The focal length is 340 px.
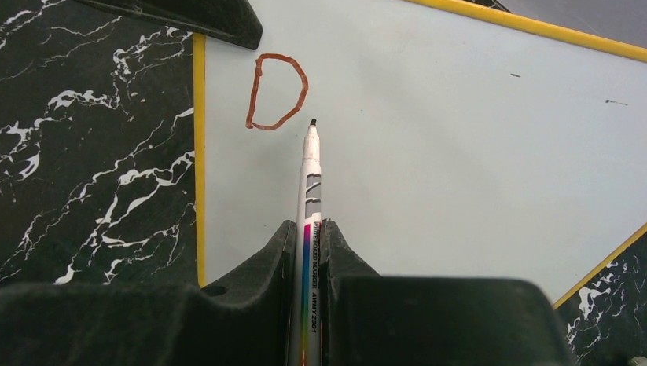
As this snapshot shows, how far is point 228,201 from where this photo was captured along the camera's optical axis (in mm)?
249

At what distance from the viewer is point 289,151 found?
22.5 cm

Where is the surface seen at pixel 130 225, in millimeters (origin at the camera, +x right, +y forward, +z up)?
(-192, 337, -43)

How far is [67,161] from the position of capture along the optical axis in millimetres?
339

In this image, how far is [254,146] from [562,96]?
0.19 meters

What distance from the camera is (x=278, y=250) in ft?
0.35

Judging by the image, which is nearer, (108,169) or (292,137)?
(292,137)

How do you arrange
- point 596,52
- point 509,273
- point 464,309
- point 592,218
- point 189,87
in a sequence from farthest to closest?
point 189,87 > point 509,273 > point 592,218 > point 596,52 > point 464,309

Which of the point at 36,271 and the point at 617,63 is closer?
the point at 617,63

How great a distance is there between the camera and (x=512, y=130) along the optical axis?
21.6 cm

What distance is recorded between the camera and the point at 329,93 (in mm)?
201

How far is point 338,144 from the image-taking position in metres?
0.22

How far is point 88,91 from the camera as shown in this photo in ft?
1.18

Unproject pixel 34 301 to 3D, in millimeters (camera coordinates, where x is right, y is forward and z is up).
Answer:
(-27, 32, -11)

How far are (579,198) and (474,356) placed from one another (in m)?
0.29

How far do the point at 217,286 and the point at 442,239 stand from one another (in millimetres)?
233

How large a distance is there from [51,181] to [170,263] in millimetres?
140

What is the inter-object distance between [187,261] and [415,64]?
280 millimetres

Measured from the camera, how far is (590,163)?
23.3cm

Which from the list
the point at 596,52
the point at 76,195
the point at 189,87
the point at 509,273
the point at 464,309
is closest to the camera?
the point at 464,309

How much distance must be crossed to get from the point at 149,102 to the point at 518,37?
0.35 metres

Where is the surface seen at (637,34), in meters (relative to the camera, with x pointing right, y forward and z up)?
(0.424, 0.456, 0.200)
